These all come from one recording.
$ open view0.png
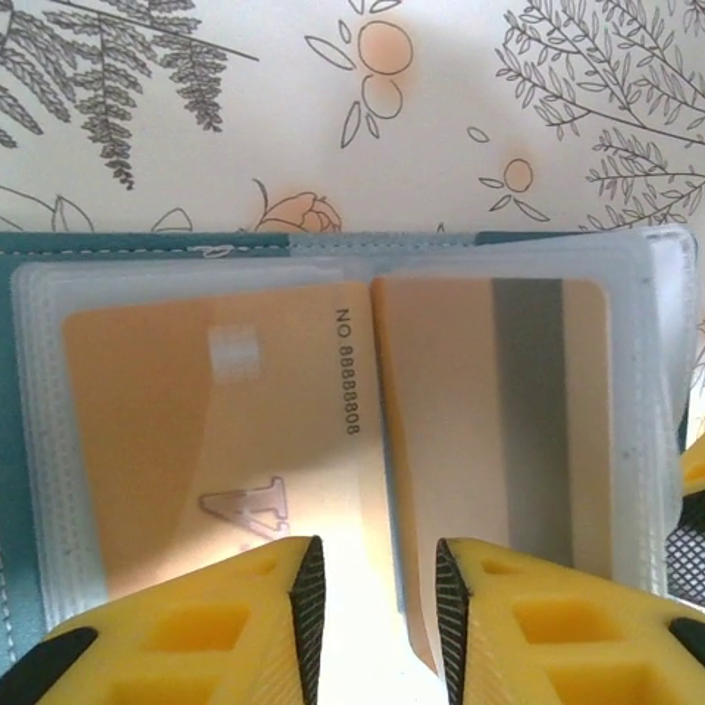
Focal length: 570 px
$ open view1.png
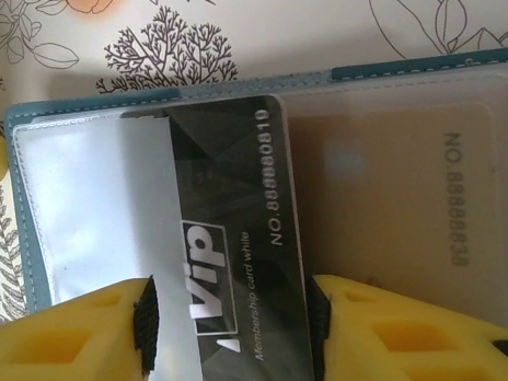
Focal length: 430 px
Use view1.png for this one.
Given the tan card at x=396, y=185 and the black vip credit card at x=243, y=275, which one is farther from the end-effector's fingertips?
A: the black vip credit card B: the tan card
B
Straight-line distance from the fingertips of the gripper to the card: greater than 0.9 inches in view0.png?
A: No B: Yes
B
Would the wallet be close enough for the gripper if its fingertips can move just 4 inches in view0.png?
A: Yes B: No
A
